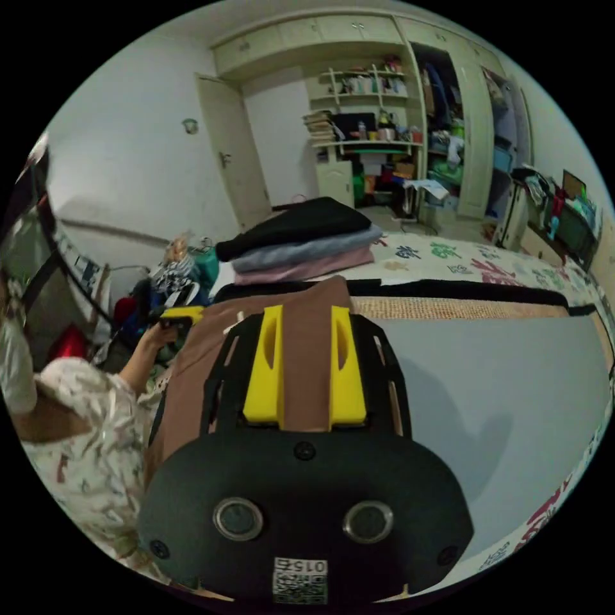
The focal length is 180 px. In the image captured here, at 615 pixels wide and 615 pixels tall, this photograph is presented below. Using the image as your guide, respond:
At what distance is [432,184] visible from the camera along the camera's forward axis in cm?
161.5

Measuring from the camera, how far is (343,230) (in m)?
0.597

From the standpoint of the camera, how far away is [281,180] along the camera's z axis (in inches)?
123.56

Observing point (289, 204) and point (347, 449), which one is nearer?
point (347, 449)

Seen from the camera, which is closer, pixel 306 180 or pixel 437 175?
pixel 437 175

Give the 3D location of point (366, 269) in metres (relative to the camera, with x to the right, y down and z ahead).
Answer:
(0.230, -0.158, 0.633)

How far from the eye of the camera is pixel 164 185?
1.338 metres

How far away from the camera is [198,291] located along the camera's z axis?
117.1 centimetres

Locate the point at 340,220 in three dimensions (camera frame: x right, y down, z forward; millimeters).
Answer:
(130, -333, 601)

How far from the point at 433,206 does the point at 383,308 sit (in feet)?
10.229

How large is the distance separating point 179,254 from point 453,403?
1.903 metres

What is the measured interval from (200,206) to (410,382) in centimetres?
277.6

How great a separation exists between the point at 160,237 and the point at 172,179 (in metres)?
0.757

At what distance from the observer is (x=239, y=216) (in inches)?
108.35

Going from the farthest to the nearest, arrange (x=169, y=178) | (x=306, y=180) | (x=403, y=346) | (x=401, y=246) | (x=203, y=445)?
(x=306, y=180) > (x=169, y=178) > (x=401, y=246) > (x=403, y=346) > (x=203, y=445)

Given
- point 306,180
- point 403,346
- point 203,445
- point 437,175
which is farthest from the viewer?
point 306,180

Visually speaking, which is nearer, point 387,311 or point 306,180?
point 387,311

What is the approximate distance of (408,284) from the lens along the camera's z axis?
1.733ft

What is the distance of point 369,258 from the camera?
66.3 cm

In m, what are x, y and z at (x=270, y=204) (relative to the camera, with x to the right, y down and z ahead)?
(-0.791, -2.435, 3.593)

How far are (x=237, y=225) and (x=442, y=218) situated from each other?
3.458 meters

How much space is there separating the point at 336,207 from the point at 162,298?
1341 mm

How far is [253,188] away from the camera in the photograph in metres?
2.923
